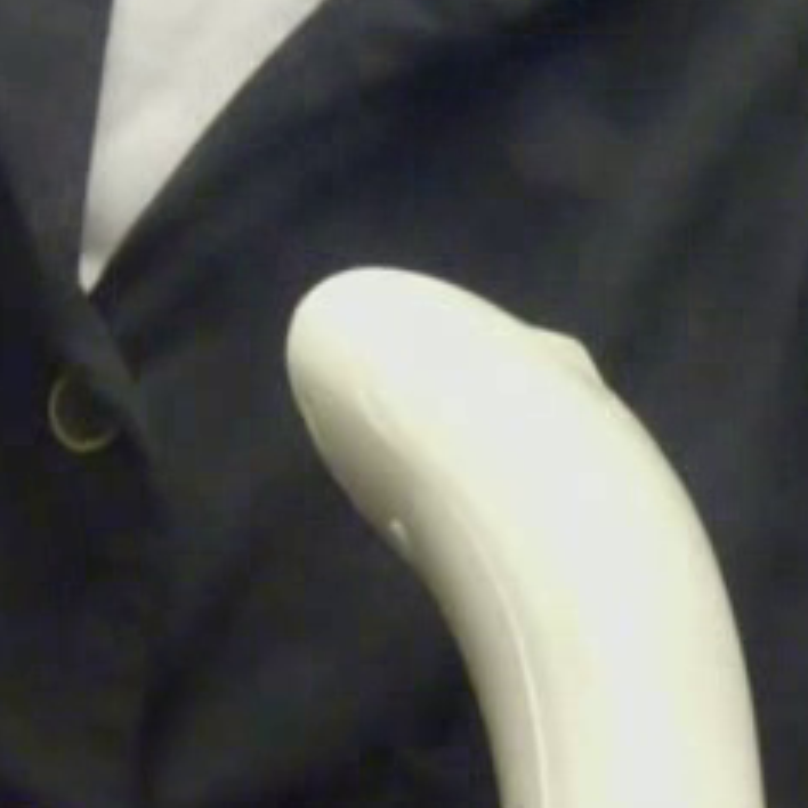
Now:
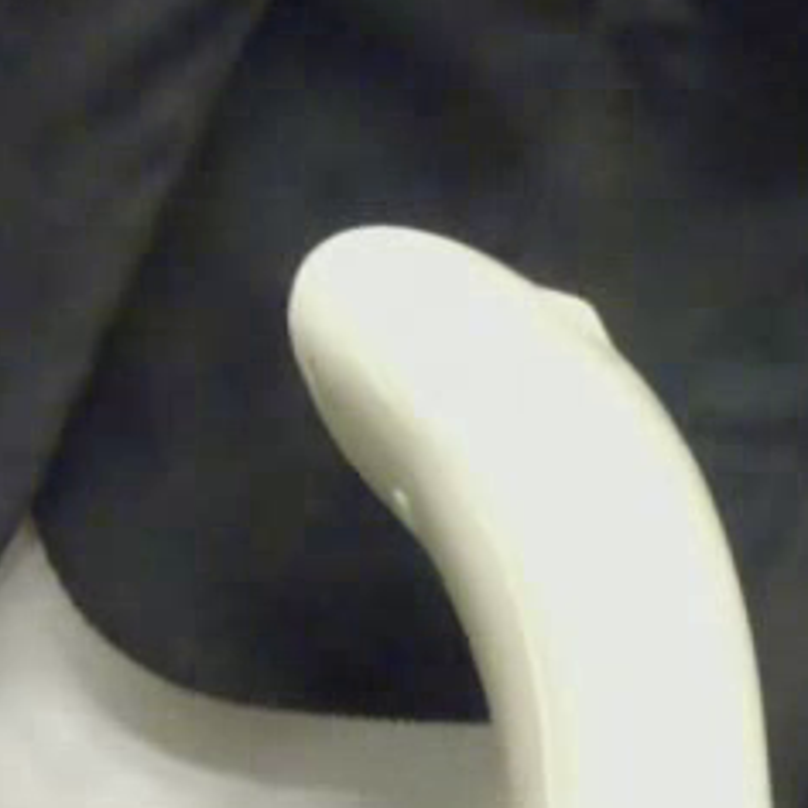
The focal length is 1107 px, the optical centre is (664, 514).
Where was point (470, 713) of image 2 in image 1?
out of view
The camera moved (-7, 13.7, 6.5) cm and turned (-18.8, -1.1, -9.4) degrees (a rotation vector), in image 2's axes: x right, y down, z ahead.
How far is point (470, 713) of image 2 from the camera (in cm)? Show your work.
Match in image 1: out of view, so can't triangulate
Depth by eye: about 26.7 cm
